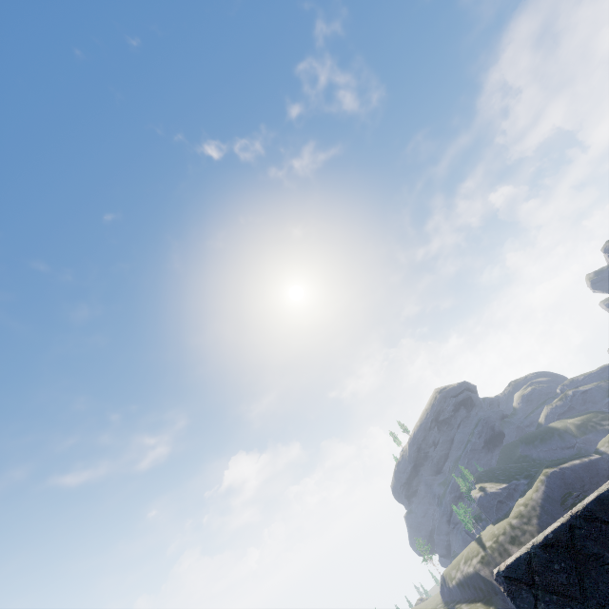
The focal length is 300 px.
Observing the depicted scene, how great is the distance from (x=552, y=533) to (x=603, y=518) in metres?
0.35

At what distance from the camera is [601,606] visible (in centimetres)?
201

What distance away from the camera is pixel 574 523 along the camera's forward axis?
2.20 metres

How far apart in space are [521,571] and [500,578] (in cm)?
16

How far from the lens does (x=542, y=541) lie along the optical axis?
2244mm

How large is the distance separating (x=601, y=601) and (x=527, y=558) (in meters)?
0.41

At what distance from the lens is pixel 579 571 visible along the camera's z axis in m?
2.11

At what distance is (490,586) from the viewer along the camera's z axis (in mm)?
79188

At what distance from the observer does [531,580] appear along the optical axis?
2.20 meters

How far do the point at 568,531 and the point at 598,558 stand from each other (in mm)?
183

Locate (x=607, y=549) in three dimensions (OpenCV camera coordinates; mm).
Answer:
(2070, 1674, 2080)

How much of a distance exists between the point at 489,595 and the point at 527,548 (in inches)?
4584

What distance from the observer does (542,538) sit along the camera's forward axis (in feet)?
7.41

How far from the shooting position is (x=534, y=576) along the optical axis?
7.21 feet

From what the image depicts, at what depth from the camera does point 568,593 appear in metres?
2.09

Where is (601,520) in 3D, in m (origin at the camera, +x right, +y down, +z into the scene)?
(2.09, 1.51, 2.14)

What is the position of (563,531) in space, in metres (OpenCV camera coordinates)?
(1.88, 1.64, 2.21)
